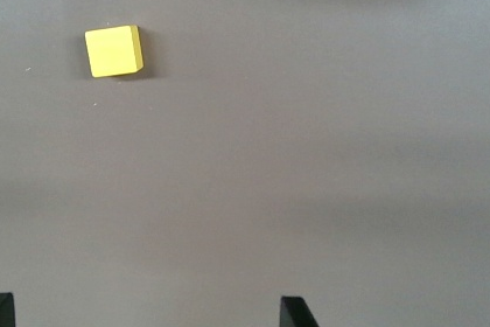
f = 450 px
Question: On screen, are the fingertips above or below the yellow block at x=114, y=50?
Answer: Below

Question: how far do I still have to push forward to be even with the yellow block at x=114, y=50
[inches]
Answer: 12.9 inches

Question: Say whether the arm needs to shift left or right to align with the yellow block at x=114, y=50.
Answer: Left

